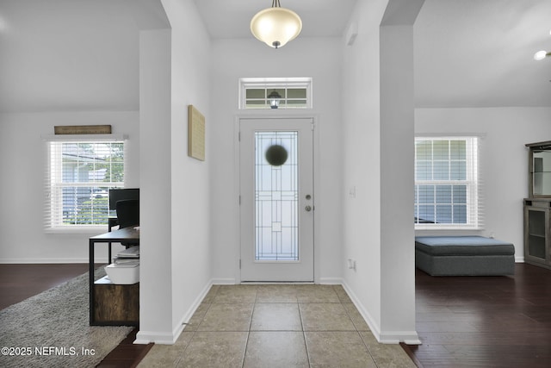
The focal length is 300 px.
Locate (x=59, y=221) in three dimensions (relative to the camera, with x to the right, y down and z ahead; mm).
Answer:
(-3330, 585, 4574)

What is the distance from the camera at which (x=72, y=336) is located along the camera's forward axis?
226cm

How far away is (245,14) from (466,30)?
8.19ft

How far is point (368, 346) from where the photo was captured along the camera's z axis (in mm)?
2166

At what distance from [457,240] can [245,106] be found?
336 cm

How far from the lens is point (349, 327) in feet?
8.08

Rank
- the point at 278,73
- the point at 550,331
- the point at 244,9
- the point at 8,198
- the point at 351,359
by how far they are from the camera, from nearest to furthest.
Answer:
the point at 351,359
the point at 550,331
the point at 244,9
the point at 278,73
the point at 8,198

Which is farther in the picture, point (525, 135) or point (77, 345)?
point (525, 135)

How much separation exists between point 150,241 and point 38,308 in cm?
157

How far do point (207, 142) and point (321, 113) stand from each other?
4.68 feet

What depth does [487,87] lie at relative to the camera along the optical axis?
4.18m

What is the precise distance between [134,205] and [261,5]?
2.58 meters

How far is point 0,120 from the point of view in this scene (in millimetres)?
4430

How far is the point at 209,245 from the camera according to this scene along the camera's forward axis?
3.51 m

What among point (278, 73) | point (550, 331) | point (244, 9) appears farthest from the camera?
point (278, 73)

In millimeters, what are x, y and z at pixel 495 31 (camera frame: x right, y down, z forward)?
(2514, -1742, 3387)

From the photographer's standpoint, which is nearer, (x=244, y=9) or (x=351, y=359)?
(x=351, y=359)

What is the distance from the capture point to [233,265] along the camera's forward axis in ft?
11.9

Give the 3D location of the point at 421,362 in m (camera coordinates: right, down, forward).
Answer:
(0.97, 1.18, 1.96)

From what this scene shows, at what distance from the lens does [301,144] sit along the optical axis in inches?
143

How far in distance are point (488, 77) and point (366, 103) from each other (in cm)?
264

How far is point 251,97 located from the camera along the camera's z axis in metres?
3.81

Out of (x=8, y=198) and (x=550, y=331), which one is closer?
(x=550, y=331)
